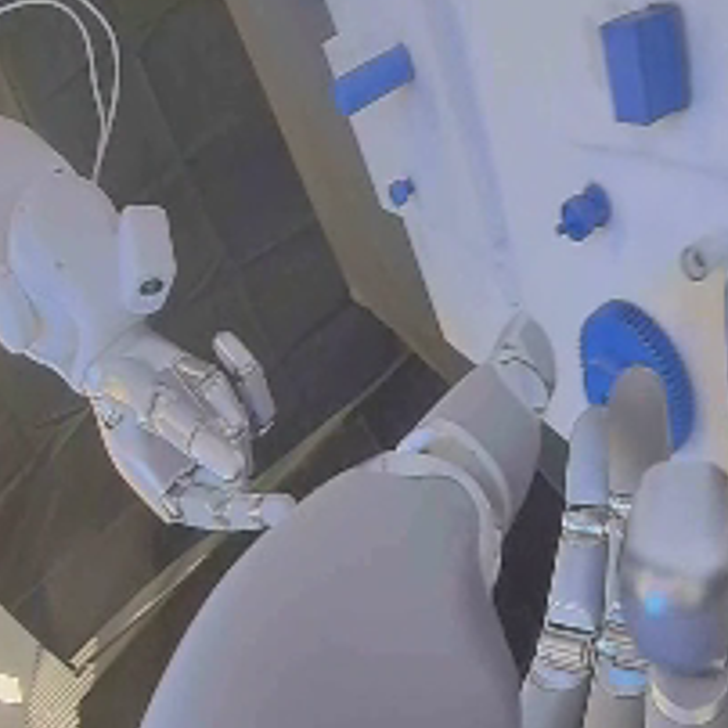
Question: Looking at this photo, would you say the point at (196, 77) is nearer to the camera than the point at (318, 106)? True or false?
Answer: False.

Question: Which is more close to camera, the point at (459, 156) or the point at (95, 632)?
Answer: The point at (459, 156).

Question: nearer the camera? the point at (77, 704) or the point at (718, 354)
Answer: The point at (718, 354).

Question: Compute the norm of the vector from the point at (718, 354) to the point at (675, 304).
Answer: 2.2 centimetres.

